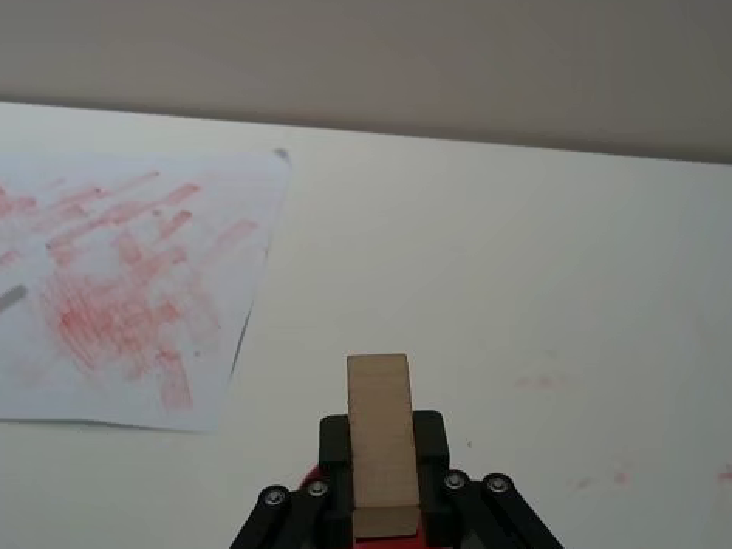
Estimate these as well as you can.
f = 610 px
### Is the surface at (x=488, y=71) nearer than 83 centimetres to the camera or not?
yes

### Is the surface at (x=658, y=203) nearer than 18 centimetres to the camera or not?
no

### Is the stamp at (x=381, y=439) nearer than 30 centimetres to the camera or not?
yes

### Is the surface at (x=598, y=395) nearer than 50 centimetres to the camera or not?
yes

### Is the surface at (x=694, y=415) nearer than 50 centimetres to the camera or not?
yes

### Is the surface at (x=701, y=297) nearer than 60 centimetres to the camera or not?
yes

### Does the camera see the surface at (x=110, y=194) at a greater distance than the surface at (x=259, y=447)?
yes

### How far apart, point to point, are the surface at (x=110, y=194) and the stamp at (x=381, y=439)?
Roughly 30.5 centimetres.

